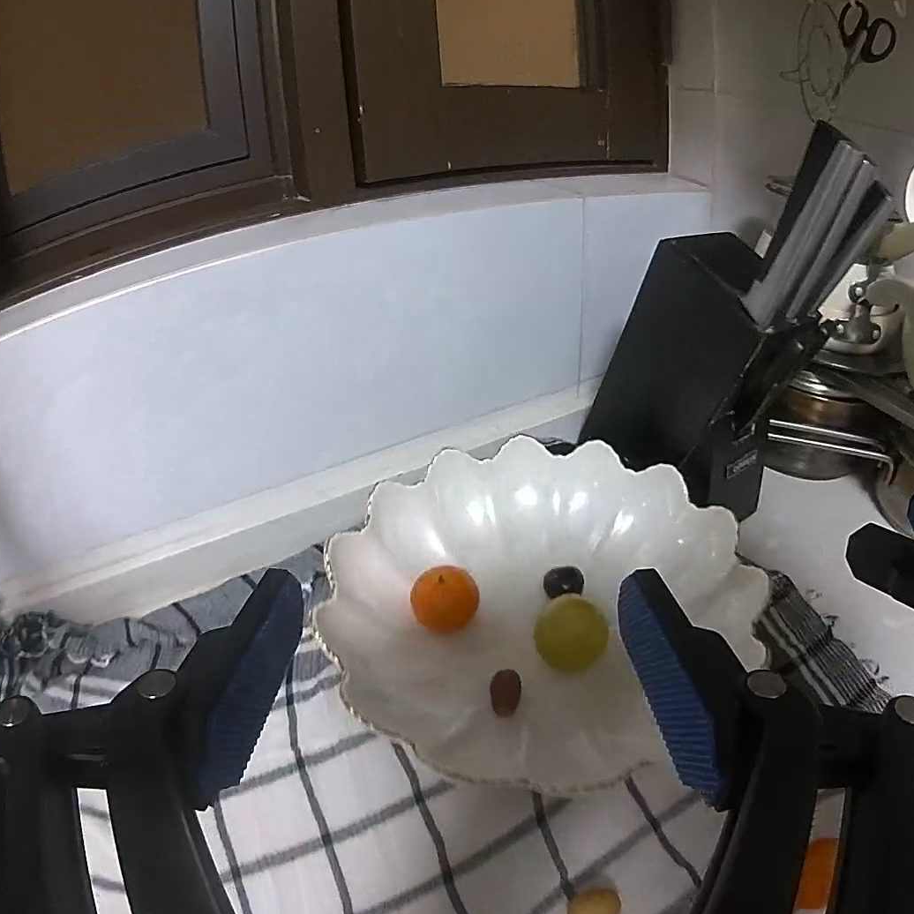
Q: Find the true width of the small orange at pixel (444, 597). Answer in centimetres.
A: About 4.5 cm.
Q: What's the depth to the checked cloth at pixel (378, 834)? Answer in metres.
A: Close to 0.240 m.
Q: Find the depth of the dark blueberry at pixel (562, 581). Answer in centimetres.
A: 35.8 cm from the camera.
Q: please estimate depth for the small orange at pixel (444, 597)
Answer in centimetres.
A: Depth: 34.1 cm.
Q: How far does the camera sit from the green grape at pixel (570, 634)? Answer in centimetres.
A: About 30.4 cm.
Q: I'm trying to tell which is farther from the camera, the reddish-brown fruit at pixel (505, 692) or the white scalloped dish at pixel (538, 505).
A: The farther one is the white scalloped dish.
